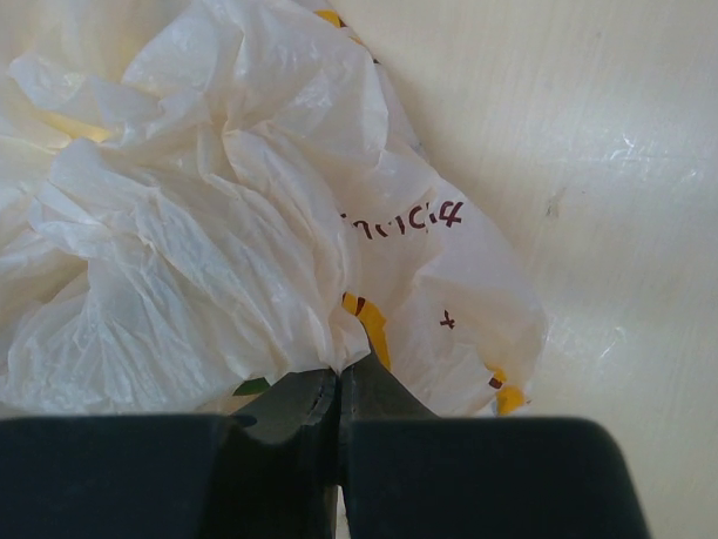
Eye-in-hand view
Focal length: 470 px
### The spot at (271, 312) — depth?
Somewhere near 135 millimeters.

### How much farther from the camera is the spot at (636, 416) than the spot at (167, 406)?
Just about 74 millimeters.

### Estimate the depth separation of the spot at (542, 402) relative to the spot at (468, 403).
The spot at (542, 402) sits 53 millimeters further back.

### How far does the spot at (271, 312) sit from the spot at (167, 406)?
The distance is about 49 millimeters.

### Please tell me the depth of the spot at (530, 78) as seen from the camera.
It's 196 millimeters away.

